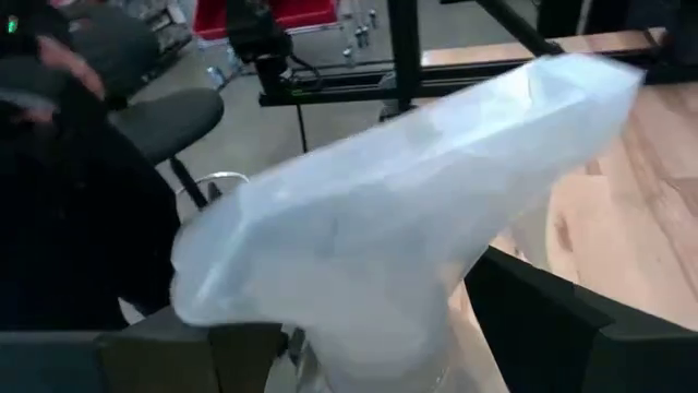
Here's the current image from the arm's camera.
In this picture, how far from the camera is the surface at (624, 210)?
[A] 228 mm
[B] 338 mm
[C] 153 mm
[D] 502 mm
[B]
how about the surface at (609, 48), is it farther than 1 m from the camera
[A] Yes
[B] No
[B]
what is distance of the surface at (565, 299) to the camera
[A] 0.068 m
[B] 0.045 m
[A]
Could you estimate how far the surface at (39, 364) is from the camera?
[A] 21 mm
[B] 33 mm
[B]
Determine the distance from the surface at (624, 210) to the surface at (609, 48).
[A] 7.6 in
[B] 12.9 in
[B]
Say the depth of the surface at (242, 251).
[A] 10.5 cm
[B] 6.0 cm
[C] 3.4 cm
[B]
